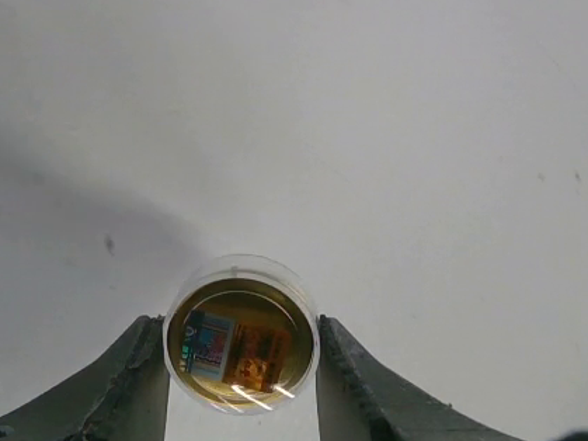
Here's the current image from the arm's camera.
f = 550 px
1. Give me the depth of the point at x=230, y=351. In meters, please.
0.128 m
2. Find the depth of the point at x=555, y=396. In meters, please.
0.304 m
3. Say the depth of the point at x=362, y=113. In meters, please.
0.225 m
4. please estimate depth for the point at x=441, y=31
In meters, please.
0.245 m
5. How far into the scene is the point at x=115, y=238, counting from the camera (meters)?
0.174 m
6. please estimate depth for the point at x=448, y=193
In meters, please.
0.252 m
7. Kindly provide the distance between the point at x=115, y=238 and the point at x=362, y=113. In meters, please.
0.109 m
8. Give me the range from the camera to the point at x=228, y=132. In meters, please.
0.194 m
